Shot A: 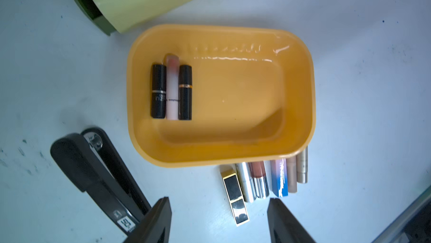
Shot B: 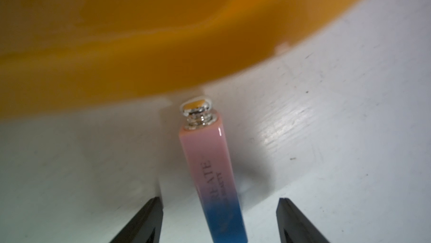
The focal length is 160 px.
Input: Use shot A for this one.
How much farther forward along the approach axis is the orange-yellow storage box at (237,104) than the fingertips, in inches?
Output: About 7.4 in, forward only.
